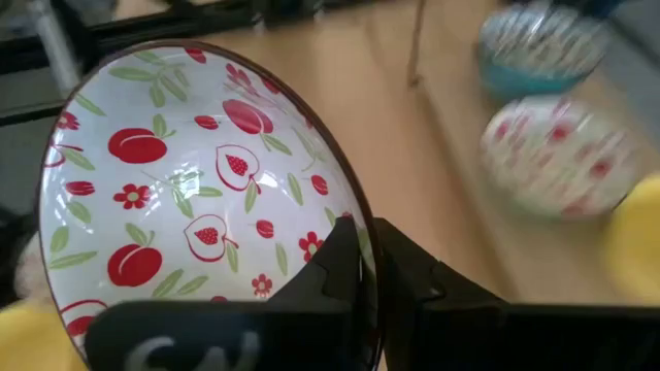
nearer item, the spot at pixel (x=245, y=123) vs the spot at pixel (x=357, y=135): The spot at pixel (x=245, y=123).
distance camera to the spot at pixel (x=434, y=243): 37.8 centimetres.
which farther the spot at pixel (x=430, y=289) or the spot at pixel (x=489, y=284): The spot at pixel (x=489, y=284).
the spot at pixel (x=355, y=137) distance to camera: 48.0 centimetres.
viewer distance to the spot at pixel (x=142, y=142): 14.7 centimetres.
